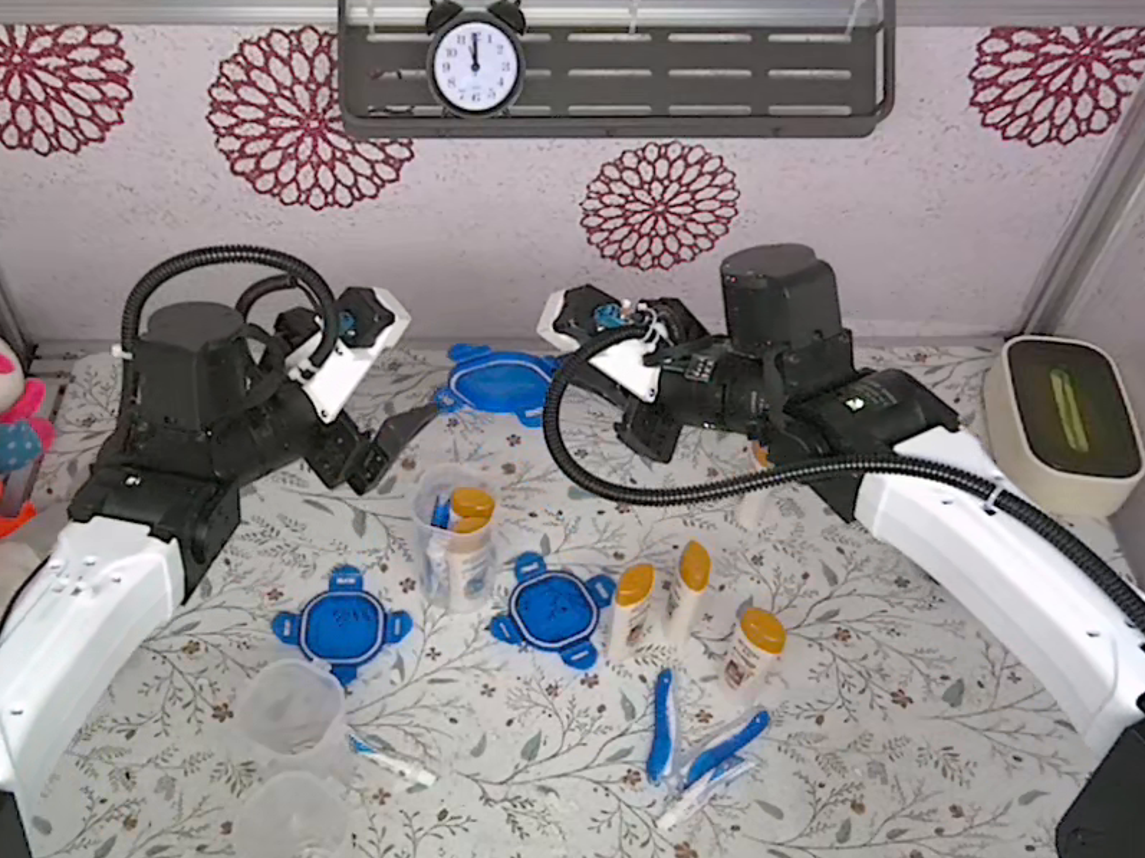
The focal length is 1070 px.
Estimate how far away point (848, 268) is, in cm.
122.1
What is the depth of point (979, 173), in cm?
111.9
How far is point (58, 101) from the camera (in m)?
1.038
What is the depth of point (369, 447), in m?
0.743
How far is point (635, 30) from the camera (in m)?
0.949
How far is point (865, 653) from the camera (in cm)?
99.3
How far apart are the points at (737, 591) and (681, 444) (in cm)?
33.2
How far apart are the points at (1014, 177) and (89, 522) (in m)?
0.996
